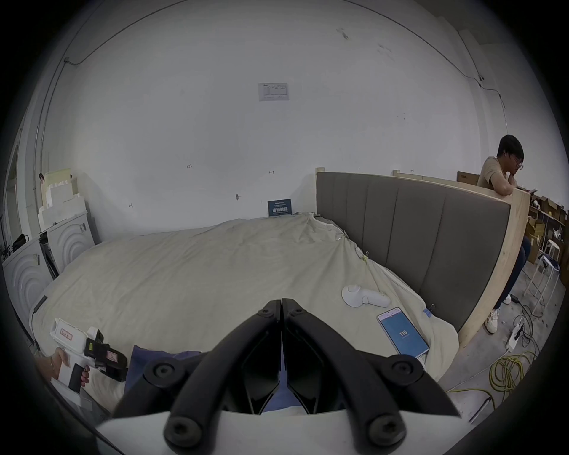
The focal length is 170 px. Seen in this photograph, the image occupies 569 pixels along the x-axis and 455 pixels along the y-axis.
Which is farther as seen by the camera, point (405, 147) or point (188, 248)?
point (405, 147)

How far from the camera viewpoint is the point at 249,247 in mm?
749

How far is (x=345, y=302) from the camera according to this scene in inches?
15.53

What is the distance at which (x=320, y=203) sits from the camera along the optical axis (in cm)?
109.4

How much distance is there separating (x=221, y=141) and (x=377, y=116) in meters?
1.345

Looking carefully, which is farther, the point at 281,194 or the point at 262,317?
the point at 281,194

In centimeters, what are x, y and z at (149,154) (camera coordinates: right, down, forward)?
(-105.5, -57.5, 95.0)

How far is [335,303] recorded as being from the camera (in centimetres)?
40.0

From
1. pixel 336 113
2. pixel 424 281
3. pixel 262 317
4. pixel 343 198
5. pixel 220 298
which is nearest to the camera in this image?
pixel 262 317

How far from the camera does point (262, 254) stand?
2.242 feet

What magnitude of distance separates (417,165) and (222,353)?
2.098 meters

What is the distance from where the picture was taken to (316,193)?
1.170 m

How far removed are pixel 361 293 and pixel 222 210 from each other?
3.603 ft

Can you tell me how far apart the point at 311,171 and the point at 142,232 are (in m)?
1.512

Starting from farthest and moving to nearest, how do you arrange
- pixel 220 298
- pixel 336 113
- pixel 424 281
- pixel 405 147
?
pixel 405 147, pixel 336 113, pixel 220 298, pixel 424 281

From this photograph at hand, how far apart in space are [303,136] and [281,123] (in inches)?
7.16

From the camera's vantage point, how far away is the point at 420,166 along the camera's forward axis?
54.55 inches

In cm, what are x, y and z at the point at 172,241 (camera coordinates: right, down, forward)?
(-68.9, 8.6, 88.9)

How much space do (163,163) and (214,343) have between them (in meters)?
1.278

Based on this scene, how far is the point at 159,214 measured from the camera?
1.110m

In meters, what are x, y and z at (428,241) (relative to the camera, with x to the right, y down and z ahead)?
(0.349, 0.033, 0.310)

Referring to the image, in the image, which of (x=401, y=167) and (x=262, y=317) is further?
(x=401, y=167)

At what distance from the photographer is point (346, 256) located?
22.84 inches
